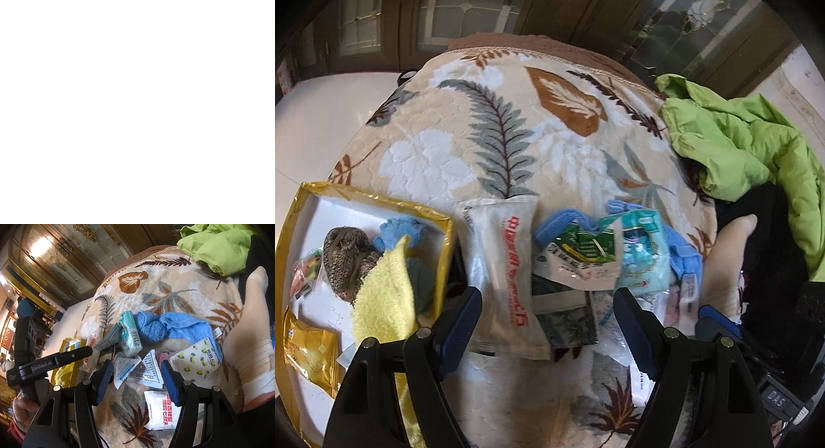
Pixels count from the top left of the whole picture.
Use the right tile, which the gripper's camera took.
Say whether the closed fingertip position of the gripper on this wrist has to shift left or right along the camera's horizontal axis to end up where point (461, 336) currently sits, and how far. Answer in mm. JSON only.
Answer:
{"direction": "left", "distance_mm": 38}

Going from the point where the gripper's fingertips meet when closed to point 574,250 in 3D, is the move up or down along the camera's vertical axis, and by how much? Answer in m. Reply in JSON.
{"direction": "up", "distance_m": 0.020}

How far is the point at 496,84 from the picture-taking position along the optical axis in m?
0.24

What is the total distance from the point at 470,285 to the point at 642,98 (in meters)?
0.45

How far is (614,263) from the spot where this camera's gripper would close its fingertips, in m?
0.06

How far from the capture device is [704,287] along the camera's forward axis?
0.831 feet

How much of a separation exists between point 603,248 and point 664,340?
0.11 metres

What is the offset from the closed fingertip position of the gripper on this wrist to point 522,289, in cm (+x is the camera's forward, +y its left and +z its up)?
(0.5, 1.7, -0.2)

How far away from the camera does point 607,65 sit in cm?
34.2

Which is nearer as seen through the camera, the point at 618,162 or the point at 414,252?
the point at 414,252

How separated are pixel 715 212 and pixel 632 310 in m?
0.34

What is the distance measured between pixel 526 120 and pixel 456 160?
10.0 centimetres

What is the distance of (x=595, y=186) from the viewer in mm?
230

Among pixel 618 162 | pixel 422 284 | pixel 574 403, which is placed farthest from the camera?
pixel 618 162

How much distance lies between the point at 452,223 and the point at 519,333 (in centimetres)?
8.3

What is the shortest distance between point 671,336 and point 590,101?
1.059ft

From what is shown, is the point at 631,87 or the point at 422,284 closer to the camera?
the point at 422,284

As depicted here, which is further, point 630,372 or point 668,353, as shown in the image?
point 630,372

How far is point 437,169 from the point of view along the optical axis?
0.577ft

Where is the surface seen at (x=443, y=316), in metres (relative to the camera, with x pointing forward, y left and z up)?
(0.082, 0.048, -0.038)

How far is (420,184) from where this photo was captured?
16.6 centimetres

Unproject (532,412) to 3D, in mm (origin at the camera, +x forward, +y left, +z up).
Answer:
(138, 14, -159)

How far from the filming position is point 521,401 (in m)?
0.14

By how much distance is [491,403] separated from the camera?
131 mm

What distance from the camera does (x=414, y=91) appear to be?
196mm

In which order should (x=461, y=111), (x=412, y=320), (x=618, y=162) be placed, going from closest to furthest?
(x=412, y=320) < (x=461, y=111) < (x=618, y=162)

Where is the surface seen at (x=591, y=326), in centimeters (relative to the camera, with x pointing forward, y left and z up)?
(15.0, -3.3, -7.2)
